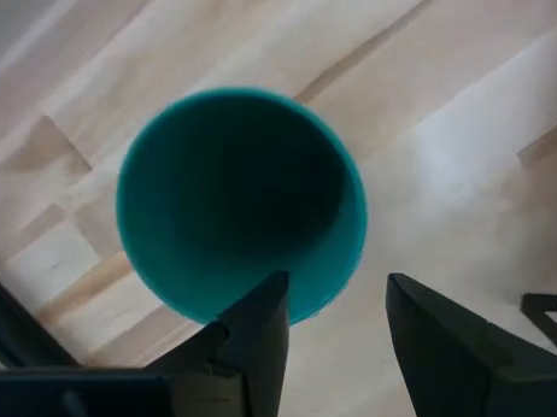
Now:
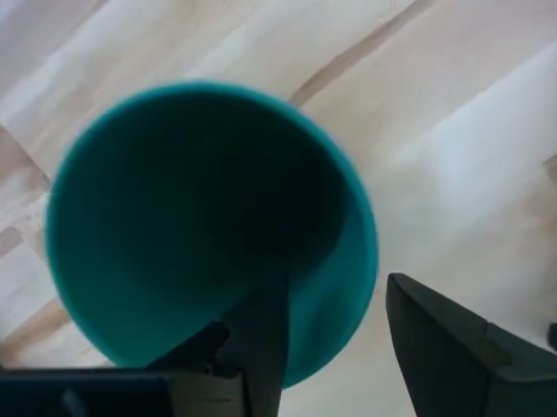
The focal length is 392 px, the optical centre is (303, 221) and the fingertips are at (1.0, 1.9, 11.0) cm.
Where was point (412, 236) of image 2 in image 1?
[400, 218]
